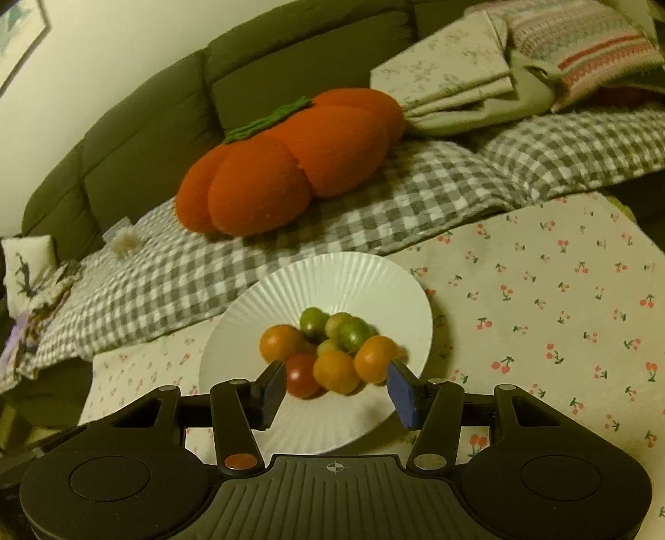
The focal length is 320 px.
When point (77, 316) and point (531, 318) are compared by camera distance, the farther is point (77, 316).
From the camera, point (158, 127) is more distant than point (227, 227) by 41.4cm.
Along the camera's viewing axis, point (554, 265) is 25.1cm out.
The distance between the lens and point (141, 107) is 77.7cm.
The estimated depth of point (194, 264) from the camera is 41.2cm.
Going straight from point (158, 127) to point (227, 227) covers 67.4cm.
